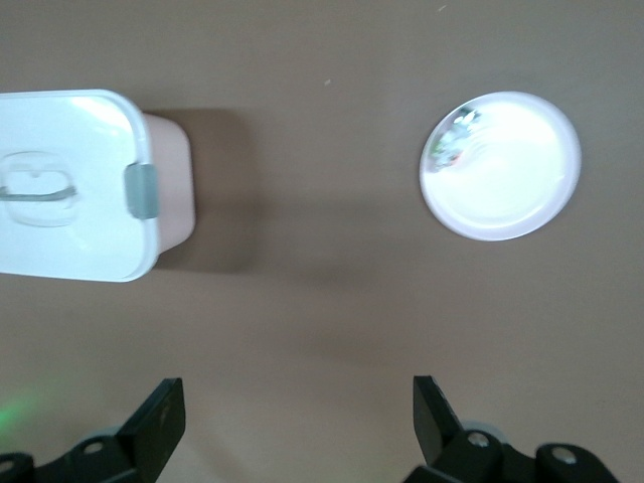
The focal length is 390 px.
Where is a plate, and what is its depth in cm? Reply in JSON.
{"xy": [501, 158], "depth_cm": 50.2}
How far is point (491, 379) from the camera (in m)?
0.565
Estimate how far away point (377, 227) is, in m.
0.561
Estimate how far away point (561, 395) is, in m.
0.545
